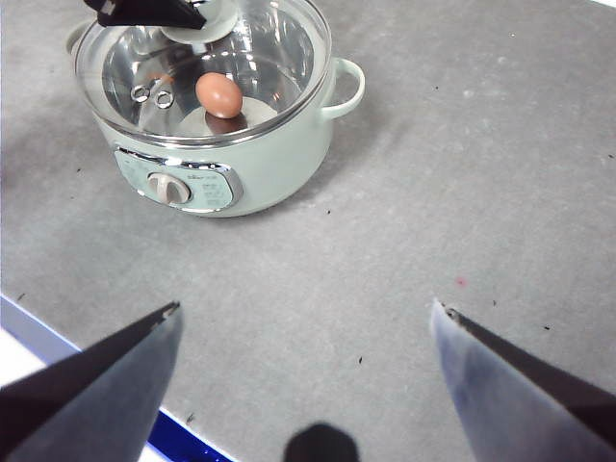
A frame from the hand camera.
Prompt: If the goal is to move the gripper toward the lid, is the correct sideways direction left or right?
Response: left

Prompt: Which of the two, the reddish-brown egg or the pot at pixel (280, 144), is closer to the gripper's fingertips right now?
Response: pot

Prompt: In this image, would the blue strip be right or left of the lid?
Response: left

